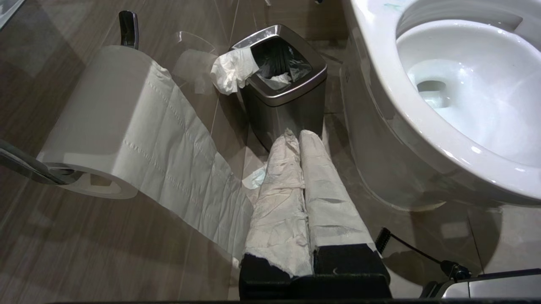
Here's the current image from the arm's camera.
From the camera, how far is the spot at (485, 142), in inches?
19.7 inches
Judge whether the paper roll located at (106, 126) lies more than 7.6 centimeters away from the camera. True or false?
True
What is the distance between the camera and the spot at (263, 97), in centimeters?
59.9 centimeters
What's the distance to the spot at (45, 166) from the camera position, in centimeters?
15.2 centimeters
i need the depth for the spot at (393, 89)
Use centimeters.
41.1 centimeters
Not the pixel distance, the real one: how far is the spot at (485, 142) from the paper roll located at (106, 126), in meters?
0.597 meters
